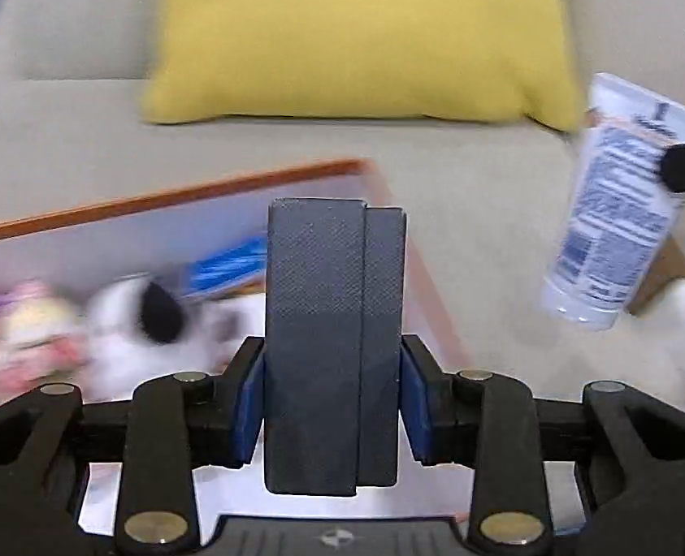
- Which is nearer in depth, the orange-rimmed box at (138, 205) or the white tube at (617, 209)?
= white tube
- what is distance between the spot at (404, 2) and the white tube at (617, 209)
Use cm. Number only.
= 32.7
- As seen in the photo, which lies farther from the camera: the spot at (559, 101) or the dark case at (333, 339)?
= spot at (559, 101)
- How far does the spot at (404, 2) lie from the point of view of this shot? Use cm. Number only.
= 48.7
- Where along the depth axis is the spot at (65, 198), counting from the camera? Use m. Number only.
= 0.437
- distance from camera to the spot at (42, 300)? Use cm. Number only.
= 32.5
